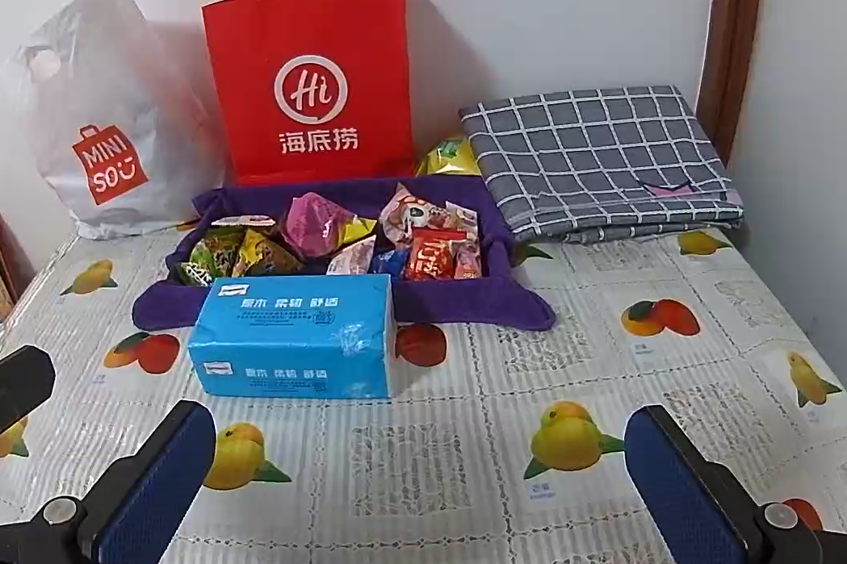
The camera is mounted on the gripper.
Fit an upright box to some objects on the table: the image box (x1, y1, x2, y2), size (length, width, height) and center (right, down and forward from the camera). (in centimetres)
blue tissue box: [188, 274, 394, 399], [15.5, 7.6, 6.0], [-9.9, 4.8, 38.5] cm

